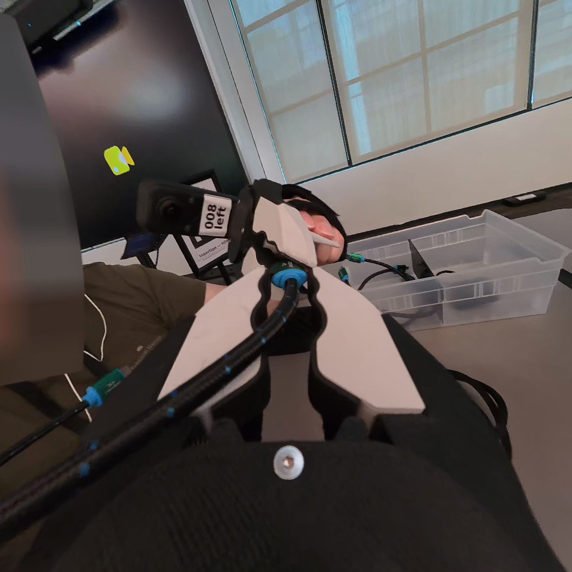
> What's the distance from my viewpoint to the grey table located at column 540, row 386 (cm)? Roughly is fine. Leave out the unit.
28
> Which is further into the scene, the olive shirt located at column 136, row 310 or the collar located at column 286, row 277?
olive shirt
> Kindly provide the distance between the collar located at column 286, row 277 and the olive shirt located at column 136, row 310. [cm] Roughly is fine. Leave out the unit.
39
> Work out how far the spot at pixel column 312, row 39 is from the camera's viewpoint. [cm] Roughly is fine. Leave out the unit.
224
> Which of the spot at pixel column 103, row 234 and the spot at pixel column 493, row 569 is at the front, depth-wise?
spot at pixel column 493, row 569
